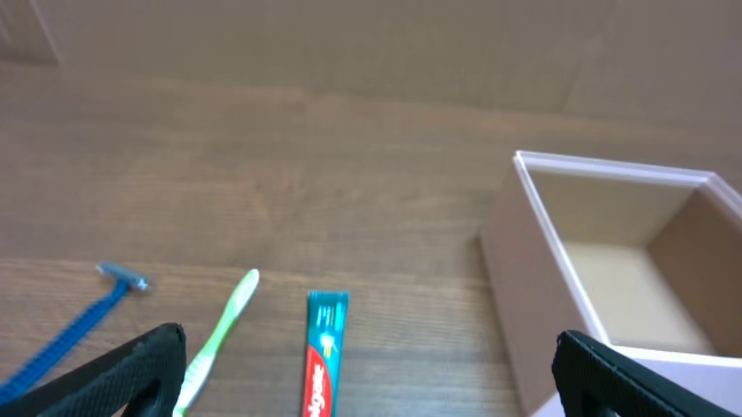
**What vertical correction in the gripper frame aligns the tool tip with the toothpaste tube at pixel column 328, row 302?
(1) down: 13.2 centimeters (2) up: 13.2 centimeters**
1

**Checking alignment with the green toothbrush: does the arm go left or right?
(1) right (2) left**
2

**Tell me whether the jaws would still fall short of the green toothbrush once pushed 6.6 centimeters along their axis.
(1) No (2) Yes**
2

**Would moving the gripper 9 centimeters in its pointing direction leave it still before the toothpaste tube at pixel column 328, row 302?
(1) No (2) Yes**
2

